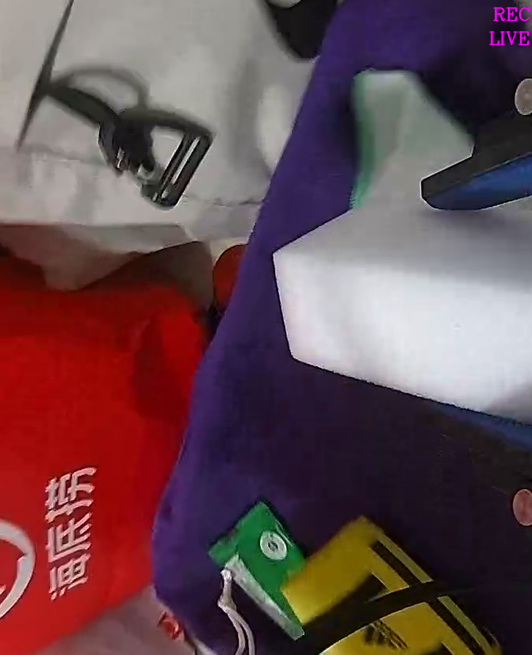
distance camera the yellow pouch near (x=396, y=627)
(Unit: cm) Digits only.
18.5
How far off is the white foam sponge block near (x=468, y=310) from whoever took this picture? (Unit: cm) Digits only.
8.6
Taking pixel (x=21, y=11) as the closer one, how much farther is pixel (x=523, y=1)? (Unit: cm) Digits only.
3.3
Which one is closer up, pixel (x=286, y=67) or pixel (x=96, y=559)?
pixel (x=286, y=67)
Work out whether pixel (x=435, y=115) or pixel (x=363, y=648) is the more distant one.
pixel (x=363, y=648)
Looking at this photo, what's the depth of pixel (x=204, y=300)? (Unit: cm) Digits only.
25.9
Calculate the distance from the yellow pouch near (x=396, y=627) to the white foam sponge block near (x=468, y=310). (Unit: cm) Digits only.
17.2
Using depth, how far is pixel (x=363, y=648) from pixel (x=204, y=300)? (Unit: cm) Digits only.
19.6
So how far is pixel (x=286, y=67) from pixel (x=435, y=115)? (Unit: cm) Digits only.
6.0
